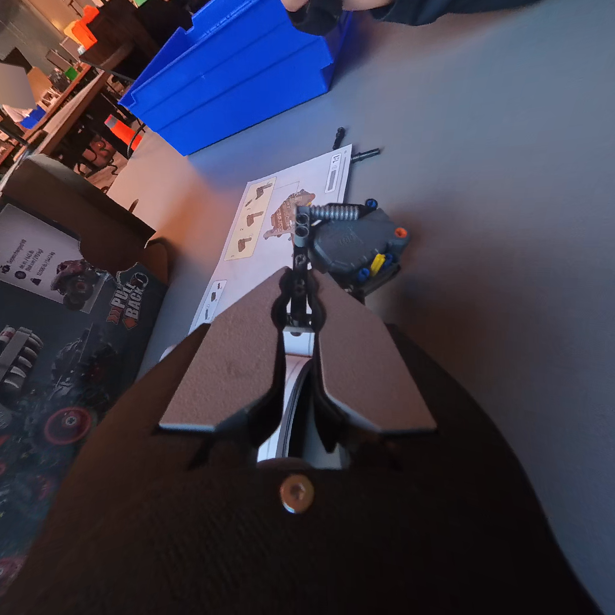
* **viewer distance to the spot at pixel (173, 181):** 16.9 inches
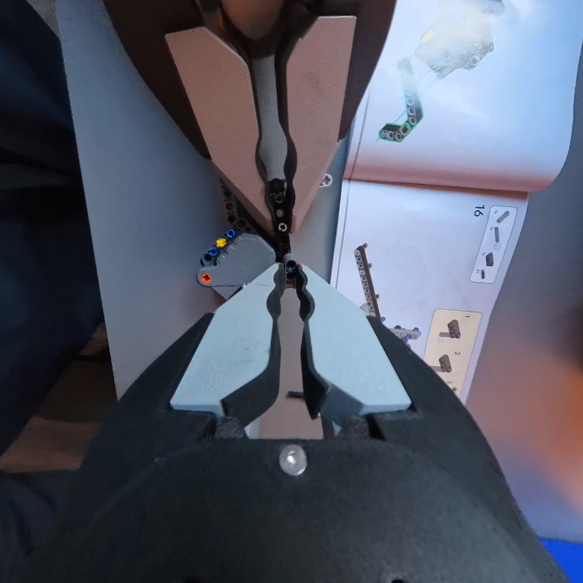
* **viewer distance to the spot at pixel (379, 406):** 2.5 inches
